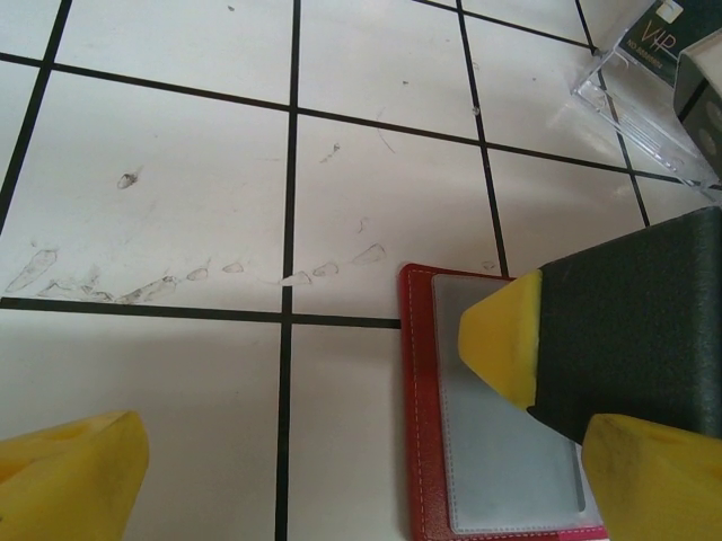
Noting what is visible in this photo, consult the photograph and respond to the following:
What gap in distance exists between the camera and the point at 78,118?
17.4cm

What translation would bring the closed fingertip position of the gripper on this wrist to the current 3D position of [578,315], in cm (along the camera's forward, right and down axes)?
(0.6, 4.8, -2.5)

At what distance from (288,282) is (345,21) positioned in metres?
0.154

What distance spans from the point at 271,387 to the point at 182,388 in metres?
0.030

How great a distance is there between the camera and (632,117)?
0.281 meters

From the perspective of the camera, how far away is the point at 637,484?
7.7 centimetres

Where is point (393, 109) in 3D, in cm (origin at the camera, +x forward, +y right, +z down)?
(22.4, 1.7, -8.2)

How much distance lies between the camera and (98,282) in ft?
0.503

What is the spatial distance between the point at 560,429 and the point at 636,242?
0.044m

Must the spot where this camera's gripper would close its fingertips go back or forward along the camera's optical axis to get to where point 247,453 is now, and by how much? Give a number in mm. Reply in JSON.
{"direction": "forward", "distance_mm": 54}

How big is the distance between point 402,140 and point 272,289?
0.101 metres

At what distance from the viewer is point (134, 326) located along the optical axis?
0.152m

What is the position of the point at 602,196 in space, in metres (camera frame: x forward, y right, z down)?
(0.246, 0.135, -0.042)

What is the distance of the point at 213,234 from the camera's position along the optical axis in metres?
0.172

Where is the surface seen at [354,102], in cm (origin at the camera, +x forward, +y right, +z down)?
(21.9, -0.2, -8.4)

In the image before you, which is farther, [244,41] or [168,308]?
[244,41]

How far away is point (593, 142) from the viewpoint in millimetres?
262

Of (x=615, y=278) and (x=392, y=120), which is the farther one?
(x=392, y=120)

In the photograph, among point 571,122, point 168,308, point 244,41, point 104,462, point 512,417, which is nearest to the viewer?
point 104,462

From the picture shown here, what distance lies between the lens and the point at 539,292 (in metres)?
0.108

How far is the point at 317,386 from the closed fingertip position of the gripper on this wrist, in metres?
0.071

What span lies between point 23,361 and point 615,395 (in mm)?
164

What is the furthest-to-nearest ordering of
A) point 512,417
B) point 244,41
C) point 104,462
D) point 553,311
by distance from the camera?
point 244,41 → point 512,417 → point 553,311 → point 104,462

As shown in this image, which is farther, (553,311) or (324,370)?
(324,370)

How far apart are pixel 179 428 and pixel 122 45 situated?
0.163 metres

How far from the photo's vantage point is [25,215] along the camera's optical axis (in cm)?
15.5

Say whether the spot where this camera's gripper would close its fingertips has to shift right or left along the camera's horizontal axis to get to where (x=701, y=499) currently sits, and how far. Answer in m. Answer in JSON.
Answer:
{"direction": "right", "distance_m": 0.048}
